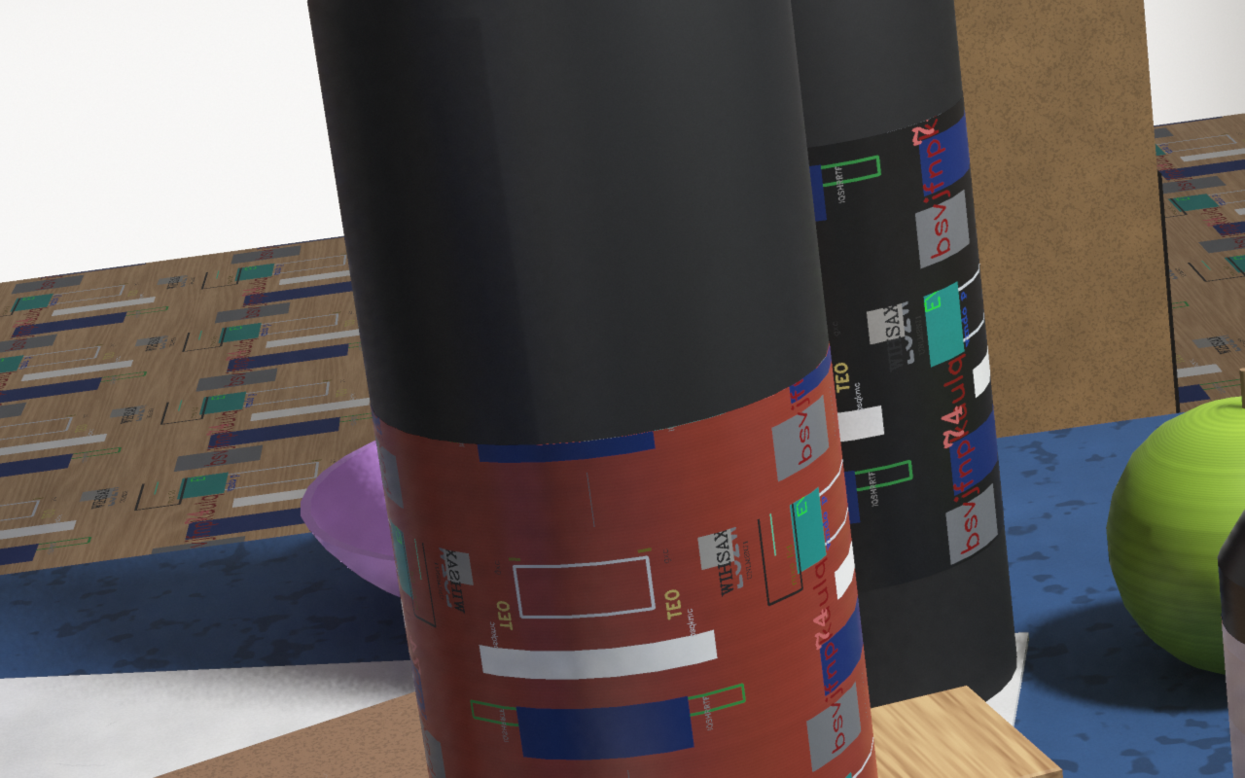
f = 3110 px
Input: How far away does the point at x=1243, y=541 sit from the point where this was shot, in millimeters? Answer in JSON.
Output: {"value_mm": 632}
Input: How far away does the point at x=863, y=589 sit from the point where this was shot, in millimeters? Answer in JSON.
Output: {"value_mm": 781}
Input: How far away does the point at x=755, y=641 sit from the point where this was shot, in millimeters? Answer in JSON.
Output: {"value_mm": 569}
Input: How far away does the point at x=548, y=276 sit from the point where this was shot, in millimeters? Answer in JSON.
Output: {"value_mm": 542}
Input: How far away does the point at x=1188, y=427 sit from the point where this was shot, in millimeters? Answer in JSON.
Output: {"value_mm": 789}
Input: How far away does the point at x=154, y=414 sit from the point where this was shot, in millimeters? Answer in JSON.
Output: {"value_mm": 4390}
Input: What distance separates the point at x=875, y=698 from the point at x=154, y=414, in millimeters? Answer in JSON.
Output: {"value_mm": 3673}
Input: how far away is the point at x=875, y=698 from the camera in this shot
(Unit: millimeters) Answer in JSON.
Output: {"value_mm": 789}
